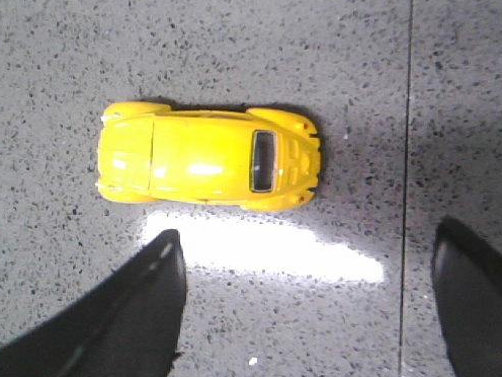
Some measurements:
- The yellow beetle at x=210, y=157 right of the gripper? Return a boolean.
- false
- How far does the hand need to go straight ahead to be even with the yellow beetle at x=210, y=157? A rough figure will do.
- 92mm
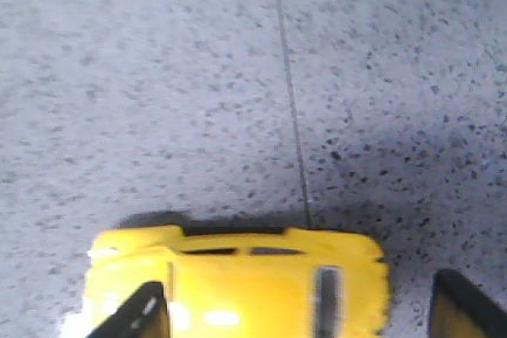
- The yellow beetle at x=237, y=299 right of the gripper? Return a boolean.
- false
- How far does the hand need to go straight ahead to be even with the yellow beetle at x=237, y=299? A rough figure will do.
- 50mm
